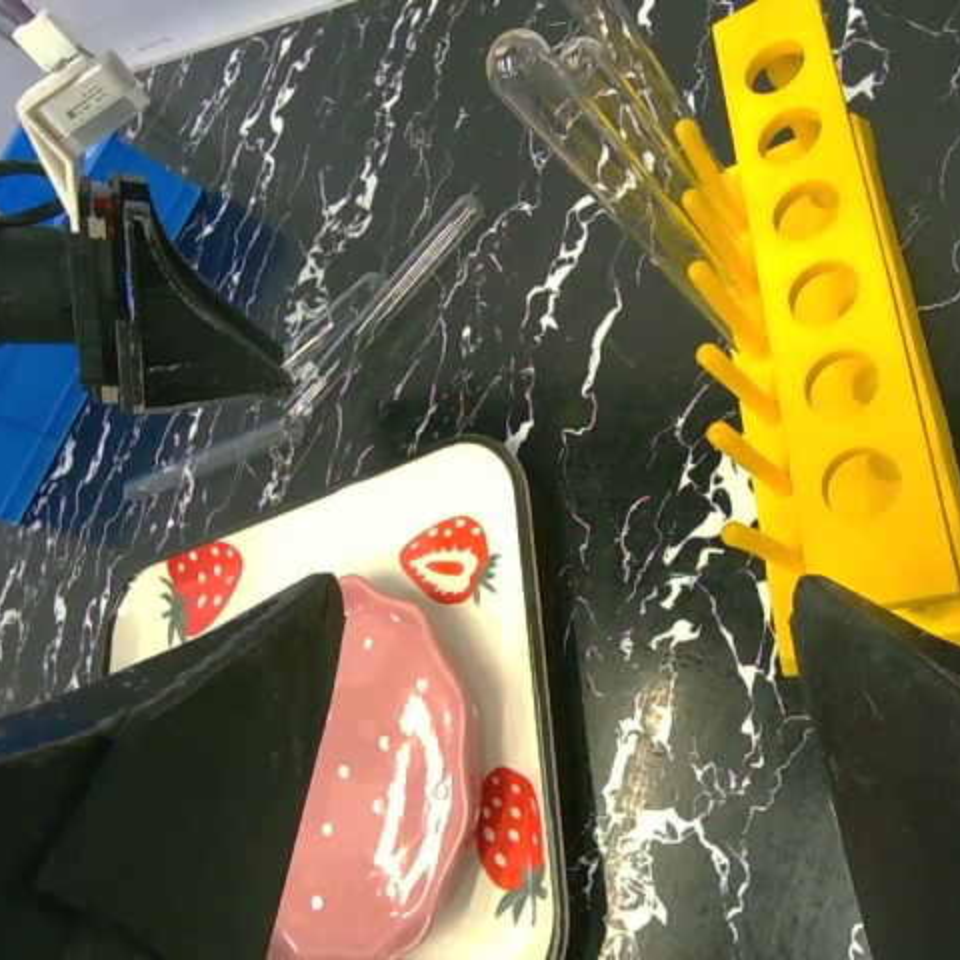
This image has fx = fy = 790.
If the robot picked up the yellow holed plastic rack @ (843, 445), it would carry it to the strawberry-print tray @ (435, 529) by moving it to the left in the frame.
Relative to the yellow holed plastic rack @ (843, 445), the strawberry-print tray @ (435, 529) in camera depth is farther.
